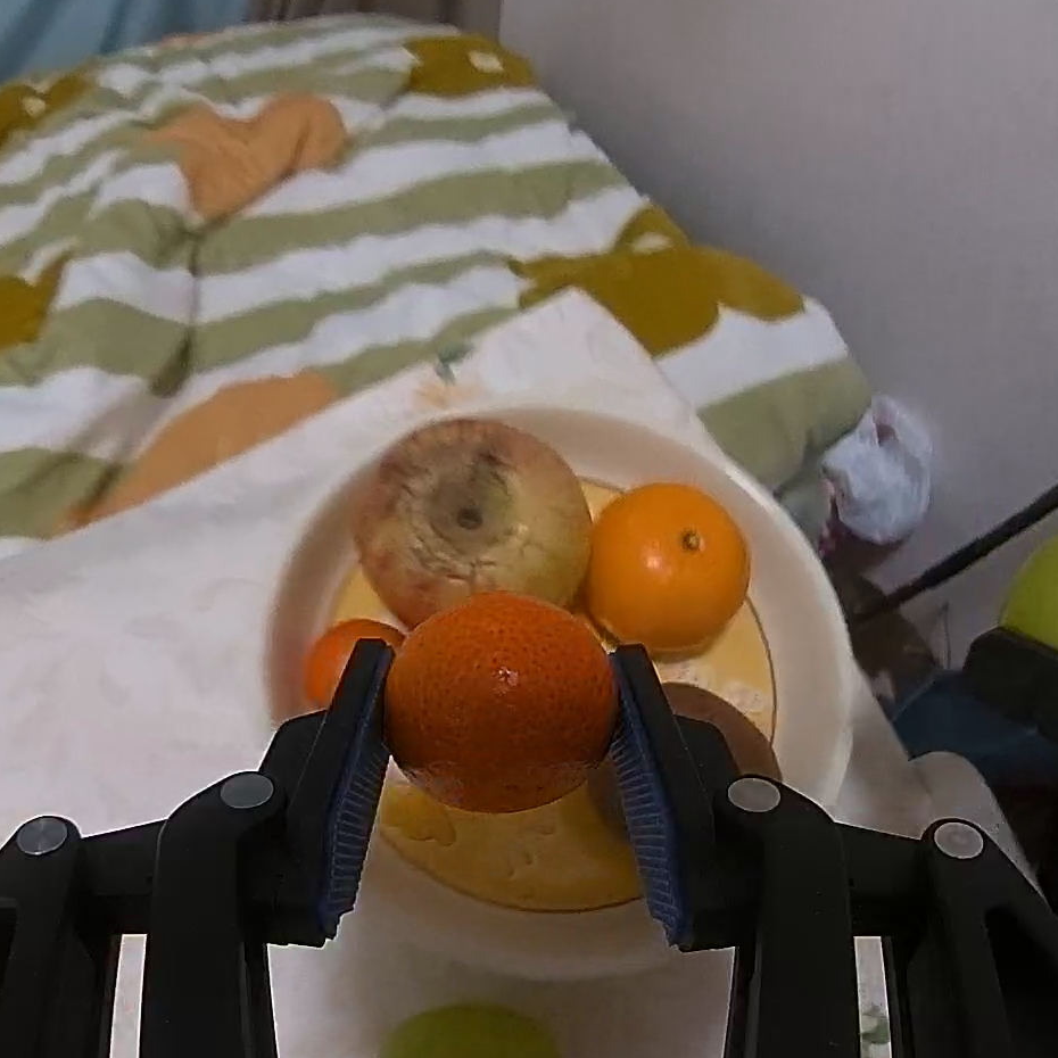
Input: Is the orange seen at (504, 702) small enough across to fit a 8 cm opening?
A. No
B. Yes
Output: B
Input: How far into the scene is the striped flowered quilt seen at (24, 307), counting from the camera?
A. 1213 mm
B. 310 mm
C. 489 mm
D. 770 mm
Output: C
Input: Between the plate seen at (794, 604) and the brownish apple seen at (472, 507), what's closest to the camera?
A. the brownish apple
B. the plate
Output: A
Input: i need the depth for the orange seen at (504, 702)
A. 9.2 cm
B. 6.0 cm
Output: A
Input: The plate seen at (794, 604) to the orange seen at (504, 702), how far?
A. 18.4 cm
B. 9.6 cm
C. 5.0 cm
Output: A
